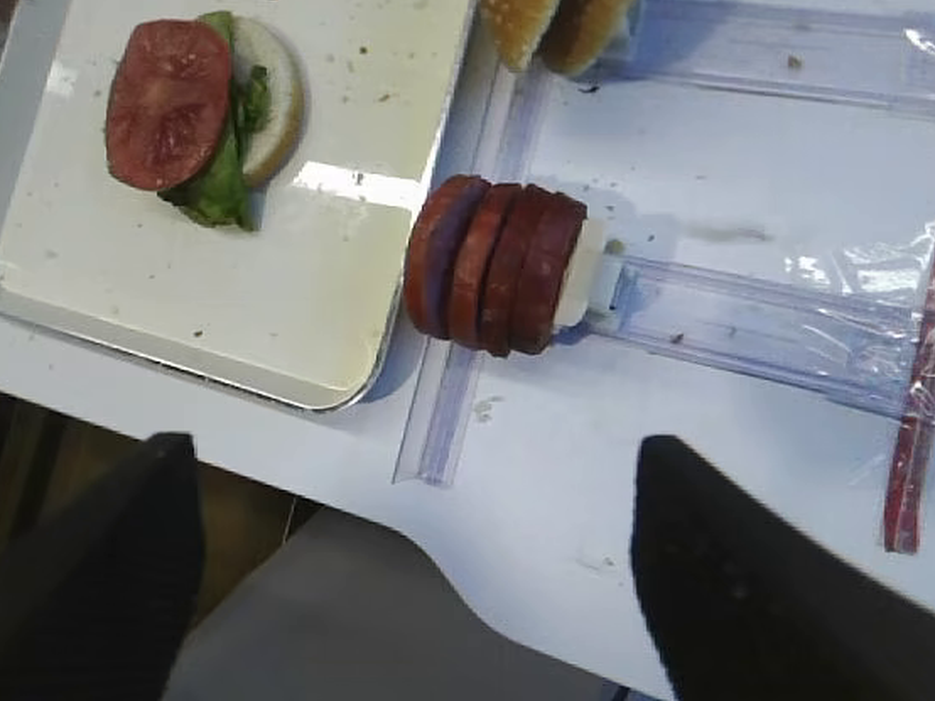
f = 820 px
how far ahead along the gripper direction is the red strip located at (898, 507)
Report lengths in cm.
~13.7 cm
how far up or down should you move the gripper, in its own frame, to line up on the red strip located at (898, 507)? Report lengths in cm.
10.8 cm down
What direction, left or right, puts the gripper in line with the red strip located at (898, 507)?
right
